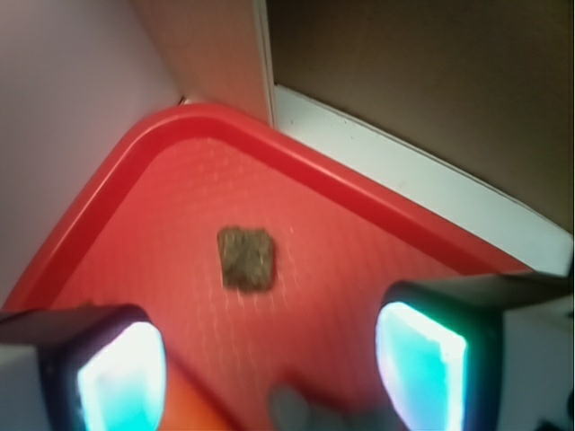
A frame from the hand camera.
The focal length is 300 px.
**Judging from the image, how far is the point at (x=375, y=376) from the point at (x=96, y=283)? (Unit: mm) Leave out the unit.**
169

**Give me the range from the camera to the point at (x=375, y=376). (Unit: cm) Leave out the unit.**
15.3

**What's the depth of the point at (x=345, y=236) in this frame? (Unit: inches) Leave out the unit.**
6.8

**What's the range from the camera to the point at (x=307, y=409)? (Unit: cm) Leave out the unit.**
12.9

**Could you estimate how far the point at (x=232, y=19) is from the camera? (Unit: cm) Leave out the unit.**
12.1

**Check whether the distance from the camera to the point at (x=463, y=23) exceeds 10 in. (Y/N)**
N

